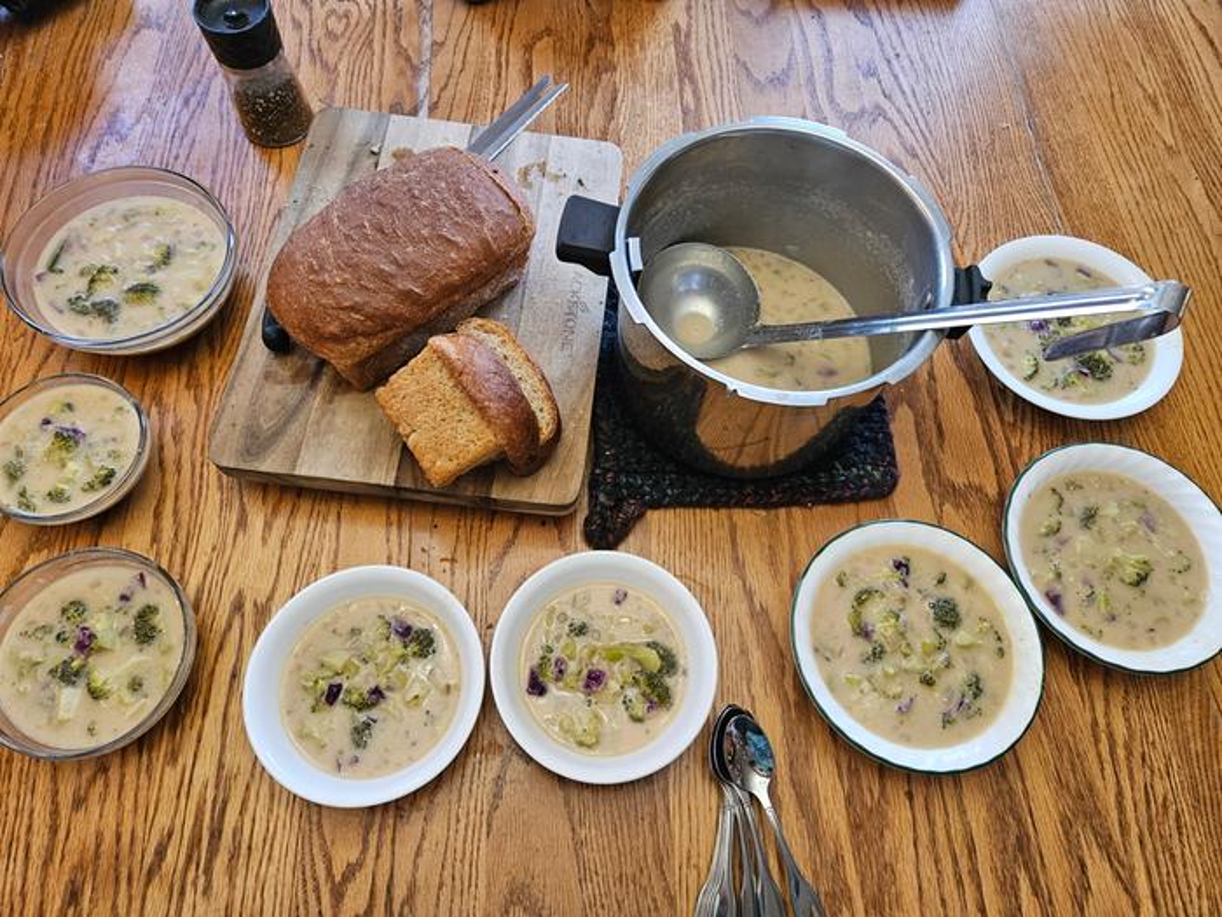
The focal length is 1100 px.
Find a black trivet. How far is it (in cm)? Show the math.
Location: (686, 486)
Endpoints: (596, 458), (896, 472)
Span in pixels = √((896 - 596)² + (472 - 458)²) = 300 px
True span ≈ 21.1 cm
Distance = focal length · true span / span in pixels = 1100 · 21.1 / 300 = 77.4 cm
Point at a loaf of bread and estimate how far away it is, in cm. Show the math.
Location: (400, 262)
Endpoints: (288, 332), (515, 186)
Span in pixels = √((515 - 288)² + (332 - 186)²) = 270 px
True span ≈ 18.4 cm
Distance = focal length · true span / span in pixels = 1100 · 18.4 / 270 = 75.0 cm
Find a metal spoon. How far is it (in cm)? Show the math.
Location: (732, 311)
Endpoints: (643, 301), (1177, 322)
Span in pixels = √((1177 - 643)² + (322 - 301)²) = 534 px
True span ≈ 38.1 cm
Distance = focal length · true span / span in pixels = 1100 · 38.1 / 534 = 78.5 cm
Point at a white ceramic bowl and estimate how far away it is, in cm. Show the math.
Location: (1006, 608)
Endpoints: (826, 544), (1015, 743)
Span in pixels = √((1015 - 826)² + (743 - 544)²) = 274 px
True span ≈ 17.2 cm
Distance = focal length · true span / span in pixels = 1100 · 17.2 / 274 = 69.1 cm
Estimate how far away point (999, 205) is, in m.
0.91
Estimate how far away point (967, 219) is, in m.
0.90
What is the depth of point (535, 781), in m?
0.68
